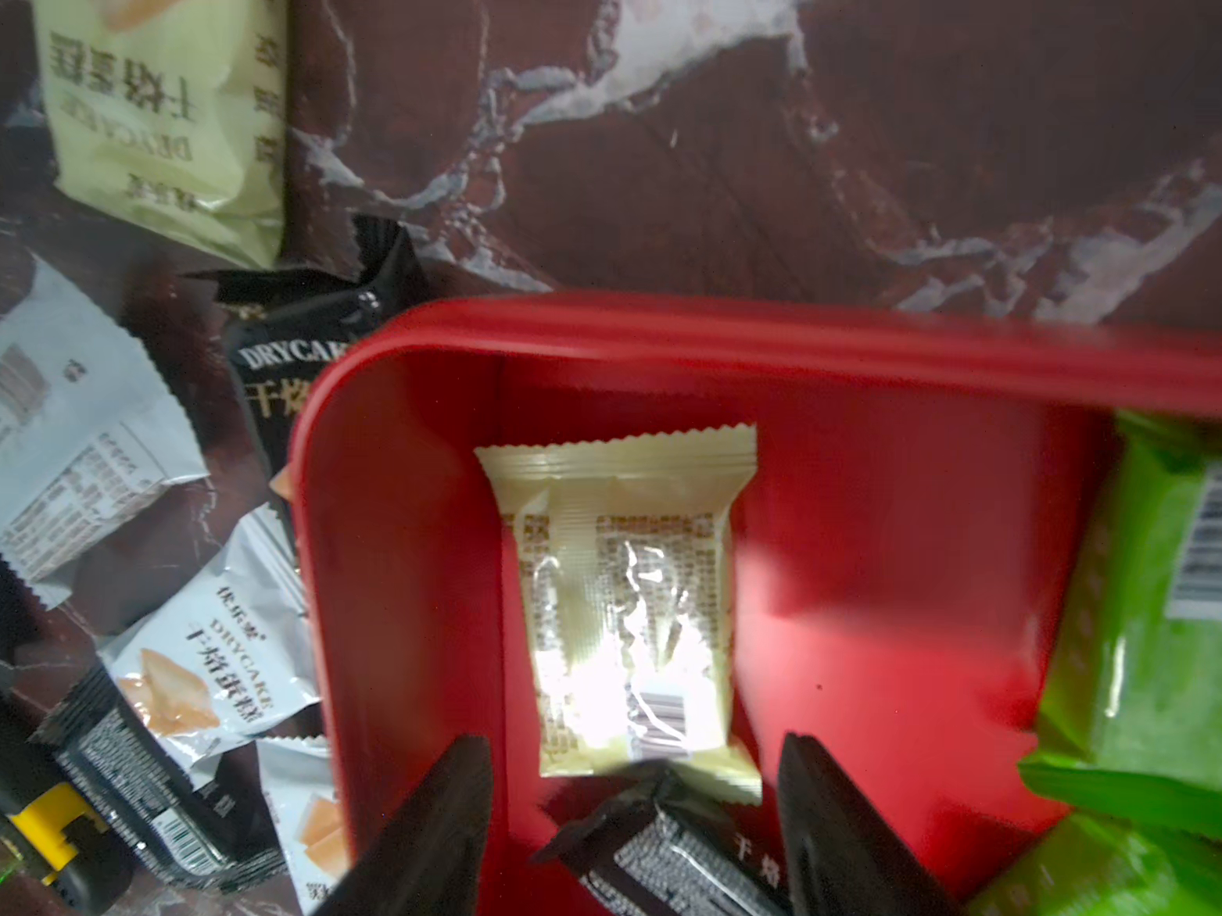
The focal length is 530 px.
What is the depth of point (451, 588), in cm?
10.7
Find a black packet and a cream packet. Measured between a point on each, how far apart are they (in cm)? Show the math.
Black packet: at (672, 861), depth ≈ 12.8 cm
Cream packet: at (623, 601), depth ≈ 10.9 cm
Offset in the image plane ≈ 6.5 cm
Depth offset = 12.8 − 10.9 = 1.9 cm
Straight-line distance = √(offset in the image plane² + depth offset²) = √(6.5² + 1.9²) = 6.8 cm
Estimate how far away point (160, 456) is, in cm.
12.9
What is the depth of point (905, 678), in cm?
11.6
